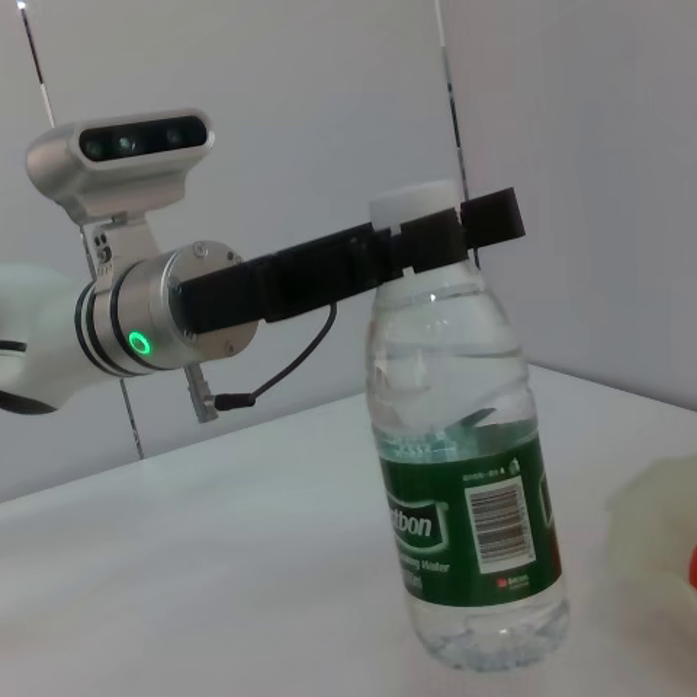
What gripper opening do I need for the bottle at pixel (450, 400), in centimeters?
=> It's about 6 cm across.
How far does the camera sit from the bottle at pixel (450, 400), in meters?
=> Roughly 0.34 m.
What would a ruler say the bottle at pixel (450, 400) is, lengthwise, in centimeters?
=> About 16 cm.
